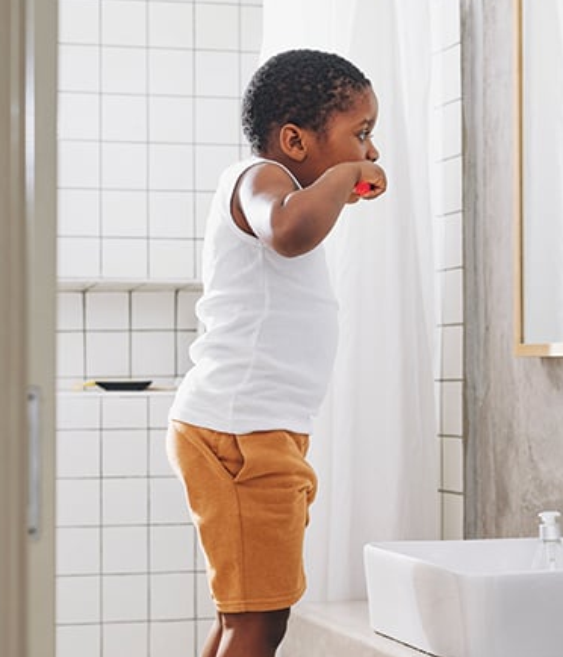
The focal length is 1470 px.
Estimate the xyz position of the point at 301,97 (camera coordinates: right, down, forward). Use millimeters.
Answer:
(34, -382, 2456)

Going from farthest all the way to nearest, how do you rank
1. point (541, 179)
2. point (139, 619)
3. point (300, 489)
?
point (139, 619) > point (541, 179) > point (300, 489)

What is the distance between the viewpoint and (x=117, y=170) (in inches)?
137

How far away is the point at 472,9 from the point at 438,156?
0.31 meters

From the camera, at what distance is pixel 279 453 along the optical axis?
7.46 feet

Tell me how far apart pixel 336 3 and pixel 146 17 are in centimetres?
69

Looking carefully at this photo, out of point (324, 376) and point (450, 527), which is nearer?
point (324, 376)

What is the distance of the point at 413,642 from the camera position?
2.30m

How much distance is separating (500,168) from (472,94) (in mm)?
199

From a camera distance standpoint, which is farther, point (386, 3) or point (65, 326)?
point (65, 326)

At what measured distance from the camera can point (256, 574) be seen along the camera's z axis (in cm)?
224

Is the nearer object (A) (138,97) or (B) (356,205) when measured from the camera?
(B) (356,205)

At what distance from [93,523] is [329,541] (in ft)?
2.17

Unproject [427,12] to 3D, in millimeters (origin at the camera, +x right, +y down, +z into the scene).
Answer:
(298, -643, 3020)

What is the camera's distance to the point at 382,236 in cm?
297

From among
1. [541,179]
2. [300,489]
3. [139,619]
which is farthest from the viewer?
[139,619]

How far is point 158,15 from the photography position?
3.50 metres

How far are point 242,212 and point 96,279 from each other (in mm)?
1154

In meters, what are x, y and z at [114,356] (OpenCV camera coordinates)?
(-0.40, 0.07, 3.56)

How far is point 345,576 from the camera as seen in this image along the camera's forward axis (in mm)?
2907

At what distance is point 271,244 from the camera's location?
7.36 ft

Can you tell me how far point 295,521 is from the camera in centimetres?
229

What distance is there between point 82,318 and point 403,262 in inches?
36.6
